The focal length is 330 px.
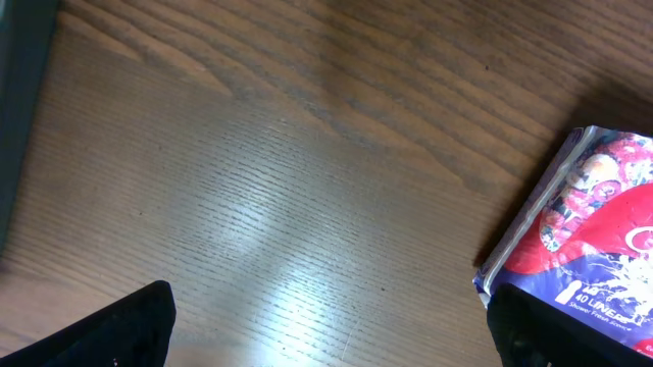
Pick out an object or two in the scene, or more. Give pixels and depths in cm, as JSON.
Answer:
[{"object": "packet", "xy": [602, 224], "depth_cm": 17.0}]

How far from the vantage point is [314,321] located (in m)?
0.256

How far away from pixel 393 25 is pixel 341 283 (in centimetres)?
17.8

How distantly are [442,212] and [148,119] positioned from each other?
0.677 ft

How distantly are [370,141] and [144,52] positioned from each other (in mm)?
153

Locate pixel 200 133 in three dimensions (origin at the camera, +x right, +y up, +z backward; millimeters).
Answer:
(-84, 34, -218)

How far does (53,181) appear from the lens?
0.231 metres

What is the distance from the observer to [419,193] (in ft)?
0.736

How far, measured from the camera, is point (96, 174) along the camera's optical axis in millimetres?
228

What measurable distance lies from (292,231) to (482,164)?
136mm

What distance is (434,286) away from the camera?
24.4cm

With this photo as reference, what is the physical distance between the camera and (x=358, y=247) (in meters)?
0.237

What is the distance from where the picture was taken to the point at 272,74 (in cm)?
20.6

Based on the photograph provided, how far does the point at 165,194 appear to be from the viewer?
0.756ft

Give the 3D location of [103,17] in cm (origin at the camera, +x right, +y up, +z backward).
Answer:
(-13.7, 10.2, -20.0)

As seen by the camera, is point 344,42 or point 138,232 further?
point 138,232

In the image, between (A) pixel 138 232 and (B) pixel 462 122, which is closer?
(B) pixel 462 122

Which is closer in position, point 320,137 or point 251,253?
point 320,137
